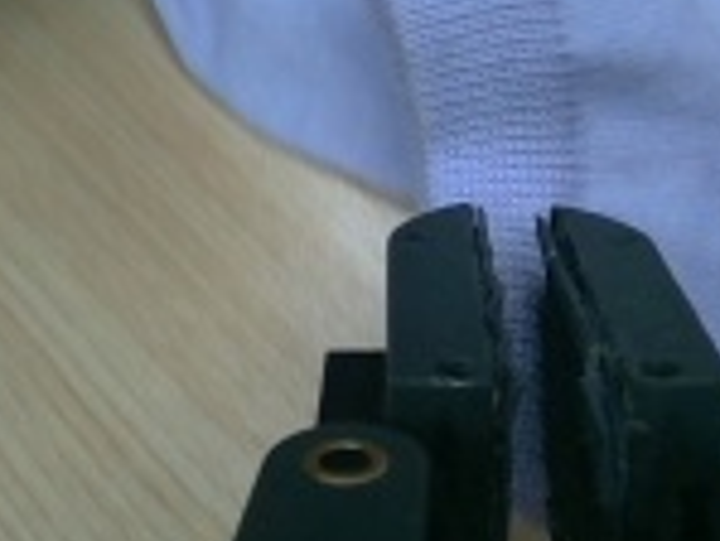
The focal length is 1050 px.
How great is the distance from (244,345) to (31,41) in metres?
0.056

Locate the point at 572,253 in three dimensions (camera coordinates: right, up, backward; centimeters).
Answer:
(1.8, 0.2, -9.0)

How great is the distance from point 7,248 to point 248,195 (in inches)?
1.23

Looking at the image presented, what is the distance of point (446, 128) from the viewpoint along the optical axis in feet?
0.318

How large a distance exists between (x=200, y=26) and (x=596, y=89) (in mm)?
67

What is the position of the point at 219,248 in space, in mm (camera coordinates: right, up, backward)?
(-17, 3, -132)

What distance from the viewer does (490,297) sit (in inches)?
3.41

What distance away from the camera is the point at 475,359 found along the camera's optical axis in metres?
0.077

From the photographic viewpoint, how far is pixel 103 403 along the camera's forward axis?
4.94 inches

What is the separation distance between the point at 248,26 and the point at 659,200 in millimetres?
66

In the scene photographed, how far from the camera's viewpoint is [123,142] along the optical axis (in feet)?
0.457

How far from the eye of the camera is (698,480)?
0.073m

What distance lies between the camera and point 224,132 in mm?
138

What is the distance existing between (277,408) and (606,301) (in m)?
0.052

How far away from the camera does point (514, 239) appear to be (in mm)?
98

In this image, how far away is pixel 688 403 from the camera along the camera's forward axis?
0.072 metres

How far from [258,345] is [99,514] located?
0.085ft

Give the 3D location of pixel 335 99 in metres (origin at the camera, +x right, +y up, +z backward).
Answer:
(-0.003, 0.022, -0.134)
